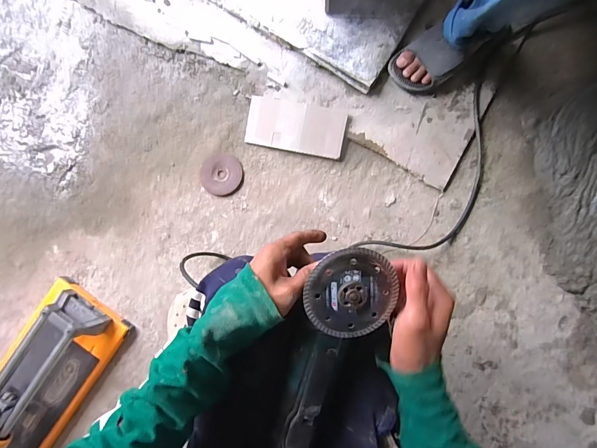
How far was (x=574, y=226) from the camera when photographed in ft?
2.34

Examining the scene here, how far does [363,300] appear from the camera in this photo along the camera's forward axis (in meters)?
0.35

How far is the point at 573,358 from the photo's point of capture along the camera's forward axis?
0.73m

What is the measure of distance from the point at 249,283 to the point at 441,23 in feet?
2.26

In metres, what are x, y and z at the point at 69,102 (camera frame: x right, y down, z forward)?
(-0.565, -0.299, 0.868)

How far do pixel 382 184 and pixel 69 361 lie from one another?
0.80m

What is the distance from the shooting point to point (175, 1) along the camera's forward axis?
2.774 ft

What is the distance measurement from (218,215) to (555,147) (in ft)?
2.45

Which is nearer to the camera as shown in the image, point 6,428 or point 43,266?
point 6,428

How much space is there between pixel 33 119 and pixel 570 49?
1261 millimetres

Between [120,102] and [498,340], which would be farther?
[120,102]

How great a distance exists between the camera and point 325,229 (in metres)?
0.78

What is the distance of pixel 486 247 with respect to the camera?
75.6cm

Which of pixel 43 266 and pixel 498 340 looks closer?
pixel 498 340

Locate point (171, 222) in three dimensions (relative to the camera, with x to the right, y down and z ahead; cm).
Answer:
(-29.7, -0.4, 81.4)

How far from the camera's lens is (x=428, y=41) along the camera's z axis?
73.2cm

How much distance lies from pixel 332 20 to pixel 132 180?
592mm

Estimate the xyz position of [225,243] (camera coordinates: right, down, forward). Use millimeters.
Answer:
(-168, 45, 800)

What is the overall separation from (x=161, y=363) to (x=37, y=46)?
0.95 metres

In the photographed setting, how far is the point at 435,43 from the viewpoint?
0.73m

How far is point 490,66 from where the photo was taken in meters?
0.77
